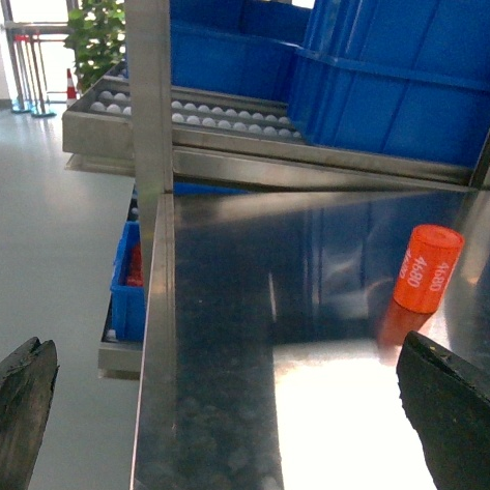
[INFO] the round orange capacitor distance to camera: 0.40 meters
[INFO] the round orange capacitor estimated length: 0.09 meters
